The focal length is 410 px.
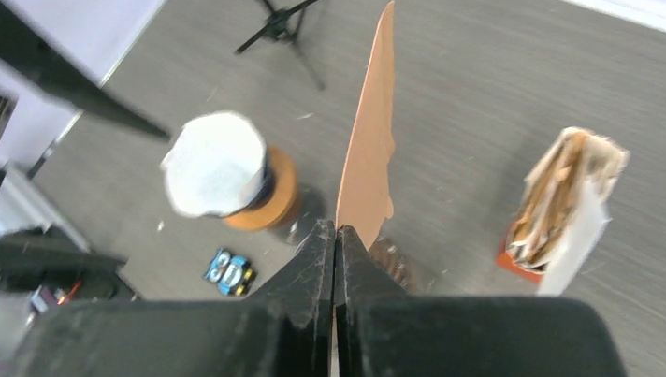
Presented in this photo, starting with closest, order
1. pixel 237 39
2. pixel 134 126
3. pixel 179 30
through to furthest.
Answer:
pixel 134 126
pixel 237 39
pixel 179 30

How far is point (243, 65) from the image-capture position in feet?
2.297

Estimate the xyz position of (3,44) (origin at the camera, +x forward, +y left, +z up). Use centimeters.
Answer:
(18.3, 14.8, 6.5)

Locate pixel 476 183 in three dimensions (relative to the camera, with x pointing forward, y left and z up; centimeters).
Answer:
(52.2, -18.8, 0.6)

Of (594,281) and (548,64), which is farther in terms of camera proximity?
(548,64)

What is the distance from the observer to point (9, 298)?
71.6 centimetres

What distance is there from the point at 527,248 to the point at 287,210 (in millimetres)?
243

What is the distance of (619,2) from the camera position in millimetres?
528

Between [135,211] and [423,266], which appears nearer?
[423,266]

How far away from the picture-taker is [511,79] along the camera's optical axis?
545 mm

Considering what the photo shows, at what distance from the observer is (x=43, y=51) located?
0.198 meters

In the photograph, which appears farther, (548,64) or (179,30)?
(179,30)

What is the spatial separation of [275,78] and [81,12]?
0.411 meters

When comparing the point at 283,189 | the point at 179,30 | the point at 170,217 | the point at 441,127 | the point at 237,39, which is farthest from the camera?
the point at 179,30

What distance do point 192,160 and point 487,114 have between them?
383 mm

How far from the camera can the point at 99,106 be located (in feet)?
0.733

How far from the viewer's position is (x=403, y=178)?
55.5 centimetres

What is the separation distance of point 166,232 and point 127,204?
10.1cm

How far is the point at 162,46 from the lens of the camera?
0.778 m

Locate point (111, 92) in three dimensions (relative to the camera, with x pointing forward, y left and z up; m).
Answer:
(0.788, 0.428, 0.187)

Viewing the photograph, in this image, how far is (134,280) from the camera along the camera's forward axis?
2.125ft

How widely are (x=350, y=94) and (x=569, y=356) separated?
608mm

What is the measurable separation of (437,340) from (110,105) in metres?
0.242
